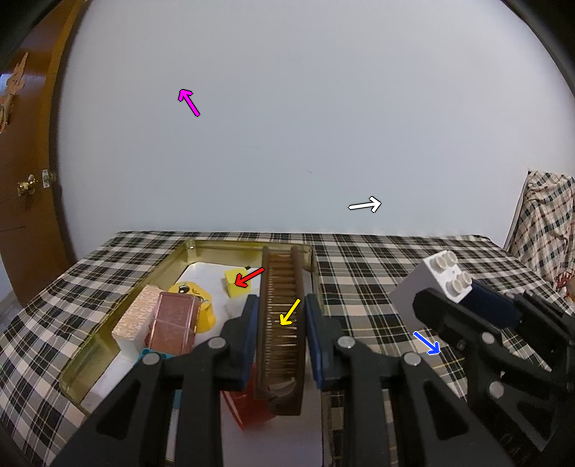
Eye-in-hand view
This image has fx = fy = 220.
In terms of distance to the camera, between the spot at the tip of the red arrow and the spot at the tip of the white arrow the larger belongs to the spot at the tip of the white arrow.
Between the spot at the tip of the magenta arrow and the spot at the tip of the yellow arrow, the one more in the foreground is the spot at the tip of the yellow arrow.
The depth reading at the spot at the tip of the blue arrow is 17.2 centimetres.
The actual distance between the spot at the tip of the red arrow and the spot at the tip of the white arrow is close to 37.0 centimetres.
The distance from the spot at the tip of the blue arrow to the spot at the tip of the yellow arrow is 19.5 centimetres.
